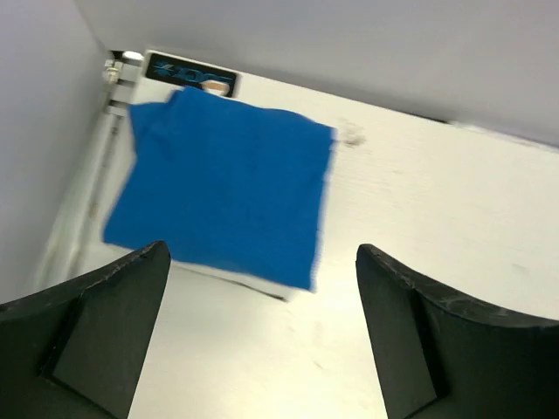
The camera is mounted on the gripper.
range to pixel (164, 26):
37.4 cm
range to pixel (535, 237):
43.5 cm
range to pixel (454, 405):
7.2 cm
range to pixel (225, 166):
33.1 cm
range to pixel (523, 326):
5.4 cm
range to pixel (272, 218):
33.0 cm
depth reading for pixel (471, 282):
41.1 cm
